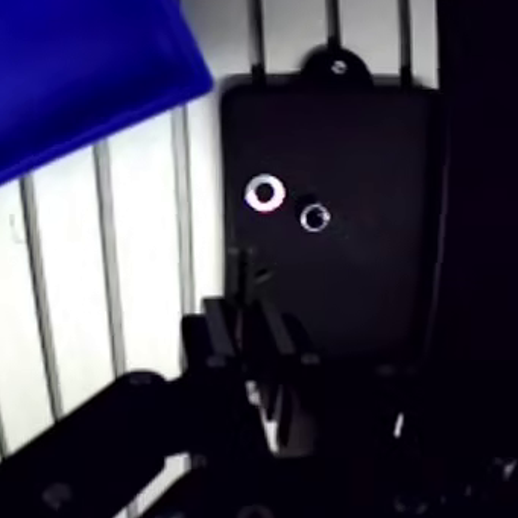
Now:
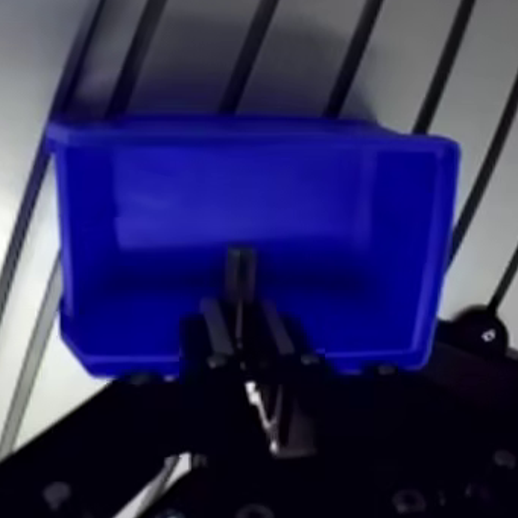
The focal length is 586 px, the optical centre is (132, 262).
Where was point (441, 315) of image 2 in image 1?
[281, 69]
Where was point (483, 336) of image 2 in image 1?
[333, 69]
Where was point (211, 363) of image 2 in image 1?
on the gripper
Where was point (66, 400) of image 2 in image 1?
[1, 272]
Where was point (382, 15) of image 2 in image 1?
out of view
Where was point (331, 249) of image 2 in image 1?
[142, 54]
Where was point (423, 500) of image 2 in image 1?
on the gripper
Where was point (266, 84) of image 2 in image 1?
out of view
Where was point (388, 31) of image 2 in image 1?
out of view
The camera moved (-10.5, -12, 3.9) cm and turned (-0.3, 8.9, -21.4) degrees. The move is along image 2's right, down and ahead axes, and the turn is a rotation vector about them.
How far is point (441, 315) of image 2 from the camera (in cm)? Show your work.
Match in image 1: (281, 69)
Lens distortion: too large to triangulate
Depth: about 31.2 cm
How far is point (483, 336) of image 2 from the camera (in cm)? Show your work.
Match in image 1: (333, 69)
Lens distortion: too large to triangulate
Depth: about 30.5 cm
